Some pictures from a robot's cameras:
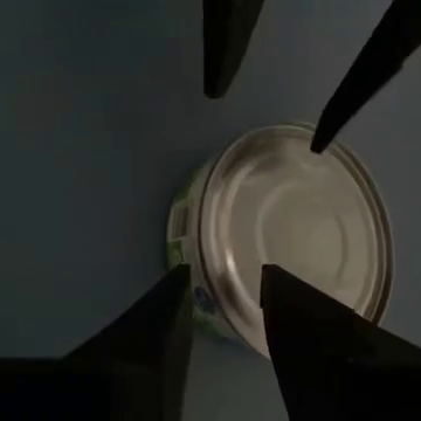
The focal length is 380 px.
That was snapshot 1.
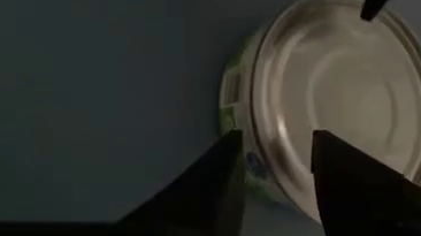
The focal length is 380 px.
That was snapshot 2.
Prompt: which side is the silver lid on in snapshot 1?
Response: right

